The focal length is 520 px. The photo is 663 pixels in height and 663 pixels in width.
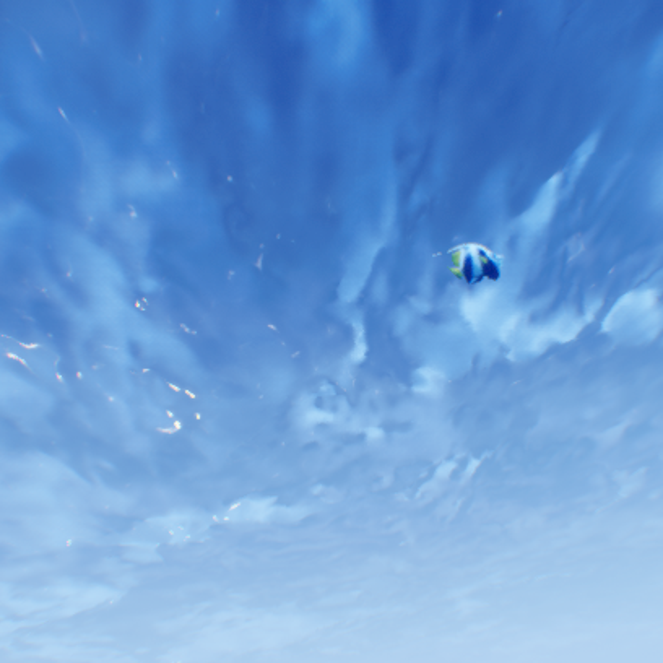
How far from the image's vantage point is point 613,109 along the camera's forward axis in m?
8.90

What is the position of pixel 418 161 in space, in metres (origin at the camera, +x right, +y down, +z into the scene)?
(1.60, -3.07, 9.33)

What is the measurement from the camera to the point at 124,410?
46.3ft

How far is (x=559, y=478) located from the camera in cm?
2079

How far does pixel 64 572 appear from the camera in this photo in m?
22.3

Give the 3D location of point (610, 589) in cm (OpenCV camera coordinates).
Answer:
(2049, 1887, 3702)

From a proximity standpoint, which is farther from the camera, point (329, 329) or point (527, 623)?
point (527, 623)

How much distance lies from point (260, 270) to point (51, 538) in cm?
1520

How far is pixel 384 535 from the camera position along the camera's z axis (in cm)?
2335

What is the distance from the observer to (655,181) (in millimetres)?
10130

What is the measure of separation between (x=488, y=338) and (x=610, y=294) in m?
3.14

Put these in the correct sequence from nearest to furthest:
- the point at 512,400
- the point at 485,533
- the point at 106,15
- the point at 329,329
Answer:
the point at 106,15 < the point at 329,329 < the point at 512,400 < the point at 485,533

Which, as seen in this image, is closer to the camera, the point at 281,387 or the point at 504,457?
the point at 281,387

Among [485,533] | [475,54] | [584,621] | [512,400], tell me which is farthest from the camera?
[584,621]

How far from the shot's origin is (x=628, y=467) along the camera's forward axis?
20.7 metres

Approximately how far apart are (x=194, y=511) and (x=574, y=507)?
16.9m

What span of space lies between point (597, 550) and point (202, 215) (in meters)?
30.1

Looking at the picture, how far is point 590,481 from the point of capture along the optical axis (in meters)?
21.4

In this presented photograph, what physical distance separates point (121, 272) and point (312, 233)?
3903 millimetres

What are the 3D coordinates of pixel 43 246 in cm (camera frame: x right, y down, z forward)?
(-532, -158, 996)

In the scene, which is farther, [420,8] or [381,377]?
[381,377]

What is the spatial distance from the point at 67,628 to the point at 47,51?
1185 inches

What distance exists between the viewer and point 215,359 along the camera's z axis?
12.9m
